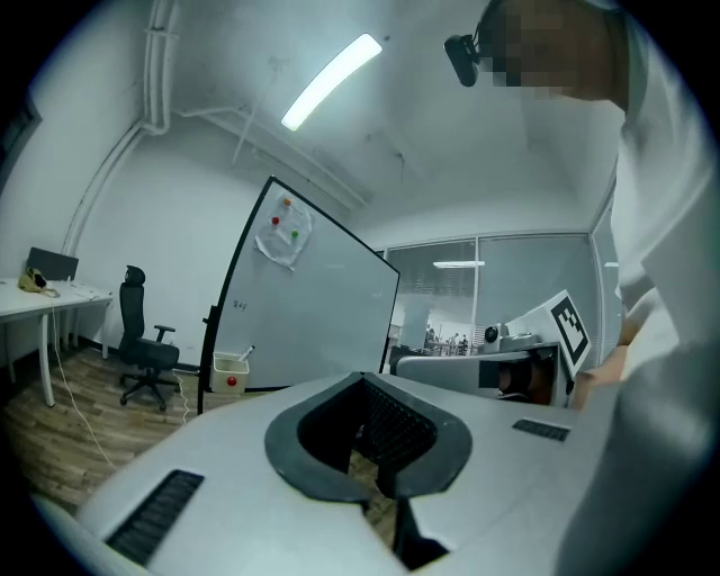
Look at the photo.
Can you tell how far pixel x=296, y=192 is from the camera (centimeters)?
70 cm

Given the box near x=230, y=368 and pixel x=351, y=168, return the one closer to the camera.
the box near x=230, y=368

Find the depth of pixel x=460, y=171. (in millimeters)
1967 mm

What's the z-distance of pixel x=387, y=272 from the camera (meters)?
1.33 m

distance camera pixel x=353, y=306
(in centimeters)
105 cm

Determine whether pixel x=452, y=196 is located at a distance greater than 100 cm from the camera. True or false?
true

